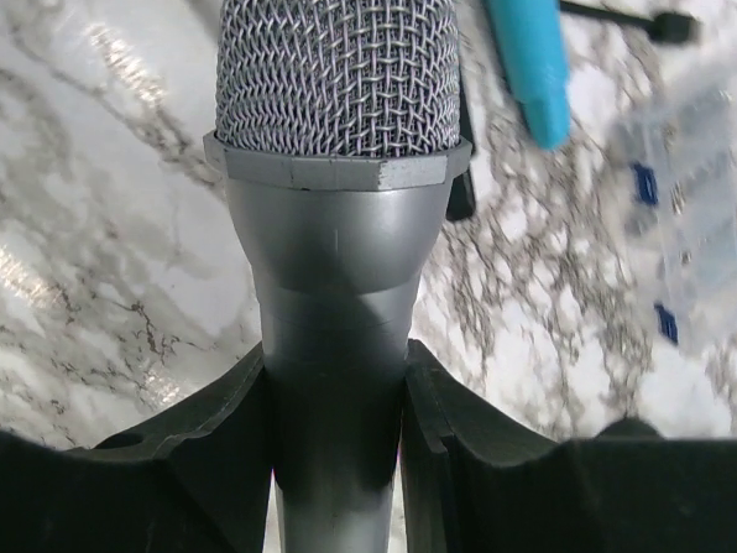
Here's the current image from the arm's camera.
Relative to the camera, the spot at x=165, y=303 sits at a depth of 23.6 centimetres.
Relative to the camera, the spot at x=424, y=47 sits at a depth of 8.3 centimetres.
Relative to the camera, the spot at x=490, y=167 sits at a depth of 30.1 centimetres.
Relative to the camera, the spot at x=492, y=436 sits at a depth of 7.6 centimetres.
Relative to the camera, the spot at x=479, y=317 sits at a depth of 32.5 centimetres.
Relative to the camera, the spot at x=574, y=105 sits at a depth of 31.9 centimetres.
